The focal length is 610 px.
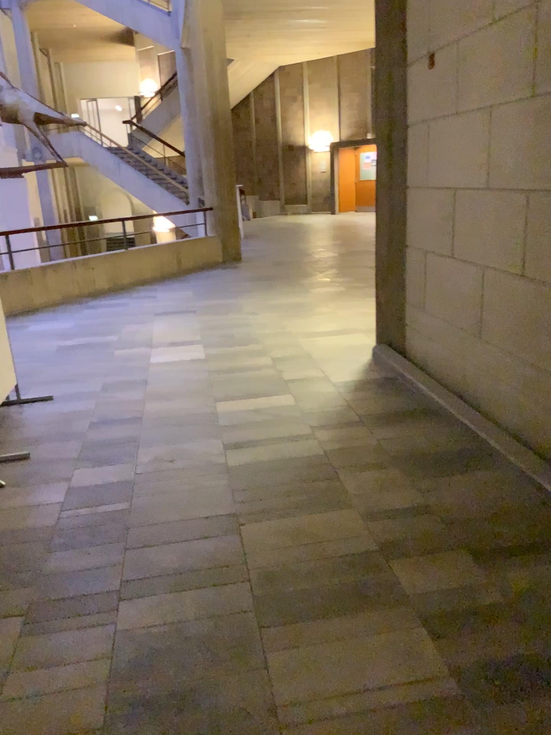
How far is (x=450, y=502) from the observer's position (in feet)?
8.40

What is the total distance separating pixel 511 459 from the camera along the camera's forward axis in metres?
2.85

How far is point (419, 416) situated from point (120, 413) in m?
1.79

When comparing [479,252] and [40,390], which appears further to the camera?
[40,390]

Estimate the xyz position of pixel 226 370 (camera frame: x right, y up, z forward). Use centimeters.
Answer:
(-35, -8, 446)

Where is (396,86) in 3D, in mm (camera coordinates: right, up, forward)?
(826, 1853, 4145)

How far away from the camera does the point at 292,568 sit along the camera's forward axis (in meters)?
2.20

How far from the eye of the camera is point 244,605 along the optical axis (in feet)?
6.66

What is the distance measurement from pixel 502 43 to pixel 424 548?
2.37m

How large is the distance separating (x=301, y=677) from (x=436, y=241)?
2862 millimetres

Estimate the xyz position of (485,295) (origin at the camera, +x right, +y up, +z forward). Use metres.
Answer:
(1.14, 0.35, 3.32)

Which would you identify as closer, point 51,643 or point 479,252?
point 51,643

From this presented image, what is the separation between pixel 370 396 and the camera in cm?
379

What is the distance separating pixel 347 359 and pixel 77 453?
2.09 meters

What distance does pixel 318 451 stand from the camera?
3.12 metres

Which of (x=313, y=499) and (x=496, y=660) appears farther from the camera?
(x=313, y=499)

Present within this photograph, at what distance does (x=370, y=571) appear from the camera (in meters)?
2.16

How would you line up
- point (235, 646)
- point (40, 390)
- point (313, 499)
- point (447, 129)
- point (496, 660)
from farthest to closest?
point (40, 390), point (447, 129), point (313, 499), point (235, 646), point (496, 660)

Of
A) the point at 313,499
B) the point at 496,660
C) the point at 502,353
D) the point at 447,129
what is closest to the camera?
the point at 496,660

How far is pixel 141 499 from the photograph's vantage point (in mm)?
2736

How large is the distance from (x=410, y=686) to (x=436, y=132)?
3.13m

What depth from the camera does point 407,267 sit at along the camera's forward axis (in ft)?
14.3

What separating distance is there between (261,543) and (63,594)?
0.73 meters
